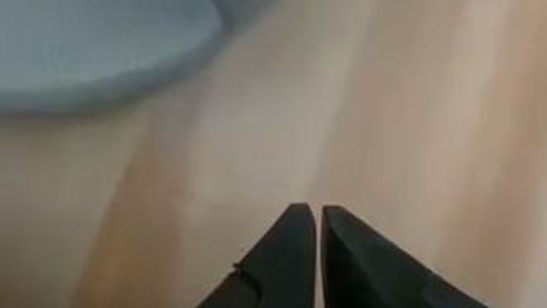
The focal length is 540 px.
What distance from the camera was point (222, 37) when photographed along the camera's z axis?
0.441 ft

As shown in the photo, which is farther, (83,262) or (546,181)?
(546,181)

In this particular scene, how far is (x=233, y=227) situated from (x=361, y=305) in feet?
0.231

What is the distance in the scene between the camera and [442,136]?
163 millimetres

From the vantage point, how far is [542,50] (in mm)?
175

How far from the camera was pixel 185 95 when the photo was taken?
0.137 metres

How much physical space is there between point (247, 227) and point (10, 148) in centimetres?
6.1

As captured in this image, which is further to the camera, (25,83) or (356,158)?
(356,158)

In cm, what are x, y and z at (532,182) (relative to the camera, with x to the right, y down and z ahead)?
(8.4, 0.9, 17.4)

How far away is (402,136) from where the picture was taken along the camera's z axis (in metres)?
0.158

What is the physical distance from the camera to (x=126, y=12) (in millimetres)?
125

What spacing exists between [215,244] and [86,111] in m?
0.047

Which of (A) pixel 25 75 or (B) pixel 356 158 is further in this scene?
(B) pixel 356 158

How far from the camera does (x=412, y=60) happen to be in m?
0.159

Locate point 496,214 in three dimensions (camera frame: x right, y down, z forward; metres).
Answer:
(0.070, 0.019, 0.169)

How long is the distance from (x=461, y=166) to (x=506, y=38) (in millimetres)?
44

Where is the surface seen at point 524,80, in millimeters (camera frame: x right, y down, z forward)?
(81, -24, 173)

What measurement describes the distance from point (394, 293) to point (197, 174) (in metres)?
0.079

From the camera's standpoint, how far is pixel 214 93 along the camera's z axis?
14.0 centimetres

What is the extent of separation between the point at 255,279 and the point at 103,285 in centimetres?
7.3

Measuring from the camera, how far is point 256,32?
143mm
